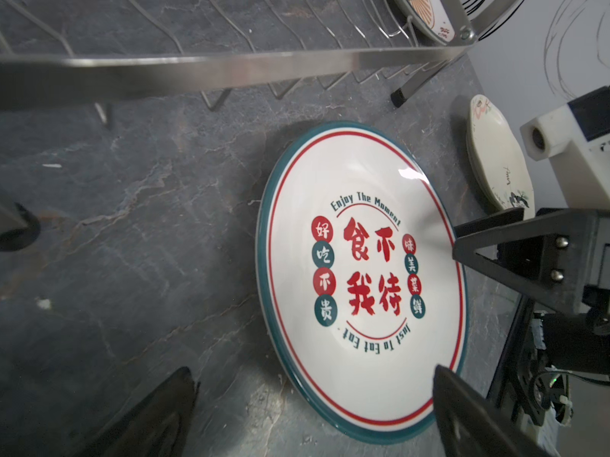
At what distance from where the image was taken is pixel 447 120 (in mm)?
347

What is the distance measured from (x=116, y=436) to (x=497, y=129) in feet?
1.791

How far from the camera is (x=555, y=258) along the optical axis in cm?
16.4

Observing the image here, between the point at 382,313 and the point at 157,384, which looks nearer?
the point at 157,384

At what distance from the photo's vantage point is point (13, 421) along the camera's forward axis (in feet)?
0.293

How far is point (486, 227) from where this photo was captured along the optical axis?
243 millimetres

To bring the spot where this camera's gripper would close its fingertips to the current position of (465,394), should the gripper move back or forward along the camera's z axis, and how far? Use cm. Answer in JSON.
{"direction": "back", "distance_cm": 2.0}

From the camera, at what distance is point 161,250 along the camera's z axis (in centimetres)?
12.5

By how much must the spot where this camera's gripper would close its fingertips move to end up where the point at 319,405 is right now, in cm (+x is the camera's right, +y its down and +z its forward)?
(0.4, 2.8, 2.9)

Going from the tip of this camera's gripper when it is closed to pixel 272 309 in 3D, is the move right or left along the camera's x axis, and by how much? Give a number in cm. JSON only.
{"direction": "left", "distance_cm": 1.8}

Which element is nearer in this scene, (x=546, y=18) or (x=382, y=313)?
(x=382, y=313)

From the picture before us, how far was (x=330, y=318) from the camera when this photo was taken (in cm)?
16.0

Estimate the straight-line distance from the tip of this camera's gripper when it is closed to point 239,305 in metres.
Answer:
0.060

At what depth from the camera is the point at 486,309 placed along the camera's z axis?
0.281 m

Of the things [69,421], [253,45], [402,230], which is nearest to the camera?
[69,421]

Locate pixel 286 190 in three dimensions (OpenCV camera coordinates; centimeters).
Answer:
(-1.1, -2.1, 15.2)

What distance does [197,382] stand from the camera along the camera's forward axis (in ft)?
0.392

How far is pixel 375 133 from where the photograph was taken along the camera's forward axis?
206 millimetres

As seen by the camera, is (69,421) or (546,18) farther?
(546,18)

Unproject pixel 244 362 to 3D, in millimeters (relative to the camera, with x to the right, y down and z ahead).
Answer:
(-31, 65, 132)

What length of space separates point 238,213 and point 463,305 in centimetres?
21.0

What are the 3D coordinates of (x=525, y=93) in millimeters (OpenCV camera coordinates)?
(421, -241, 471)

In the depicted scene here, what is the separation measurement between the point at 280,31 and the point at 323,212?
0.143 meters

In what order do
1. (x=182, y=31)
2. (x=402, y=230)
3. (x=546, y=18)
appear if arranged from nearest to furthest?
(x=182, y=31)
(x=402, y=230)
(x=546, y=18)

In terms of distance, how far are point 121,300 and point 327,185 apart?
13.2cm

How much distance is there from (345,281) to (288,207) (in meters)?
0.062

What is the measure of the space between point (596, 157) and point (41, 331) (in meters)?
0.323
